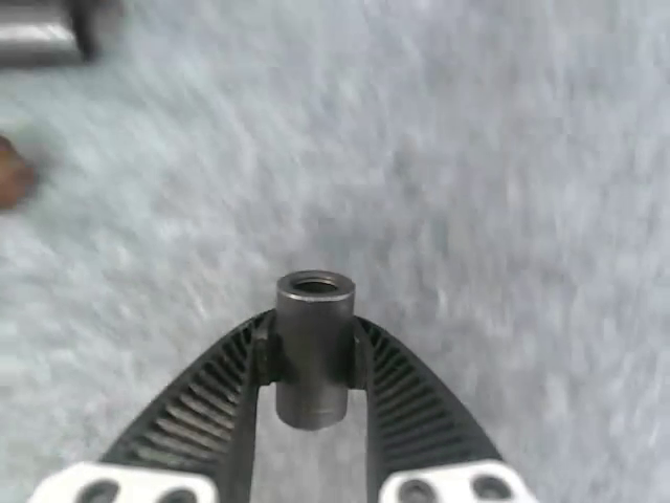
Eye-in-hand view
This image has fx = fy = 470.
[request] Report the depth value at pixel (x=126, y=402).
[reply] 129 millimetres
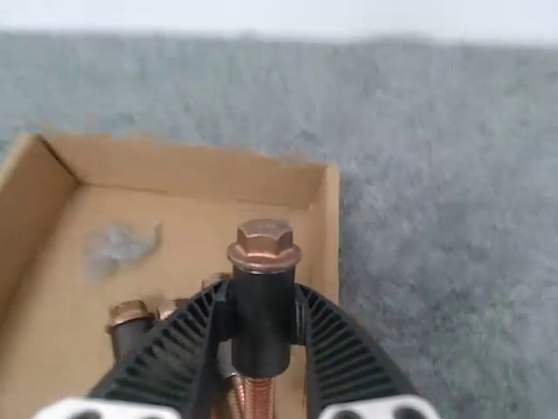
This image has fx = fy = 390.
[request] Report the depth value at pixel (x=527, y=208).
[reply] 229 millimetres
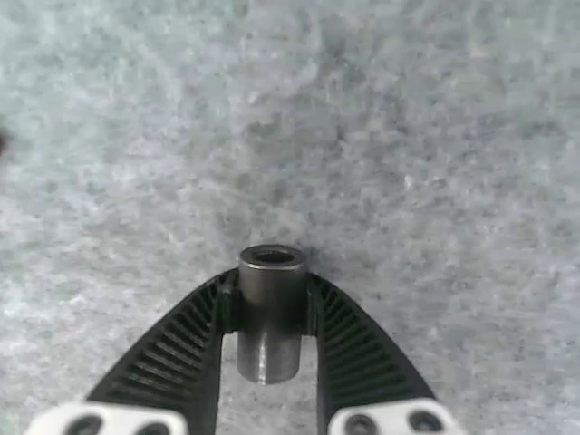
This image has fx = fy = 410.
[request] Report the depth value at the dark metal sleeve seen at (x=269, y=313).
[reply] 107 millimetres
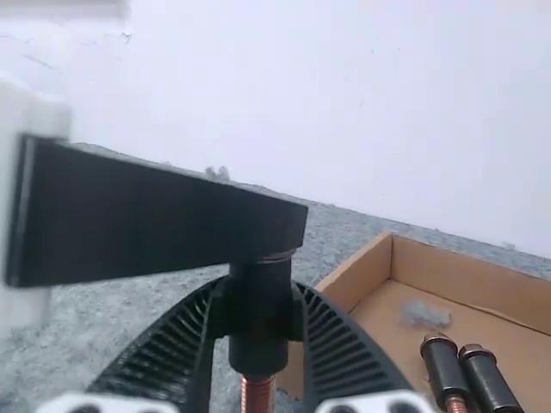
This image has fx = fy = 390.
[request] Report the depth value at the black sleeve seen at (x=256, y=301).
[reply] 108 millimetres
